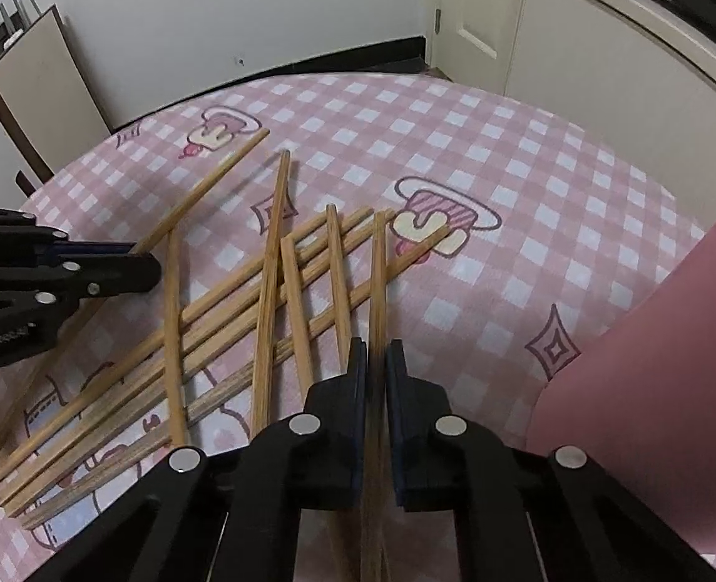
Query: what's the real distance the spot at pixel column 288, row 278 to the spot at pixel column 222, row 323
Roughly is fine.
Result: Approx. 0.03 m
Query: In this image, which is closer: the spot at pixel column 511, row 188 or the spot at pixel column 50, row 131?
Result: The spot at pixel column 511, row 188
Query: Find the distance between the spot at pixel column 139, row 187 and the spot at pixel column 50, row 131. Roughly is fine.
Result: Approx. 0.97 m
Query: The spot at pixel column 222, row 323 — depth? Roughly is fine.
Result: Approx. 0.15 m
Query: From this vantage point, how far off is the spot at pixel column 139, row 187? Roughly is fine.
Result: Approx. 0.20 m
